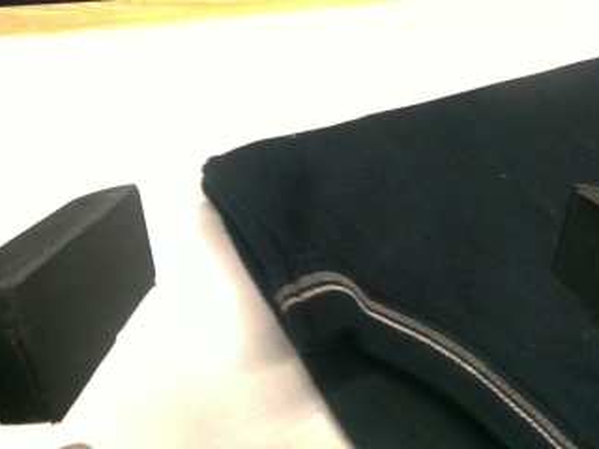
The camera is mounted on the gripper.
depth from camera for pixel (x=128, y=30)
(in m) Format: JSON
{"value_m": 0.329}
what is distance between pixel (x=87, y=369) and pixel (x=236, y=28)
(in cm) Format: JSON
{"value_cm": 33.7}
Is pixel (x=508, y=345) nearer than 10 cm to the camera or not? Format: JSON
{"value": false}
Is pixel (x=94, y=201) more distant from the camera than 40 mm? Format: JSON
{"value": true}
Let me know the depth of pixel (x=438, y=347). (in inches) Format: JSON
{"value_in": 6.6}
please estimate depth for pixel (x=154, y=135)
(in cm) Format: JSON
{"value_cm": 25.0}
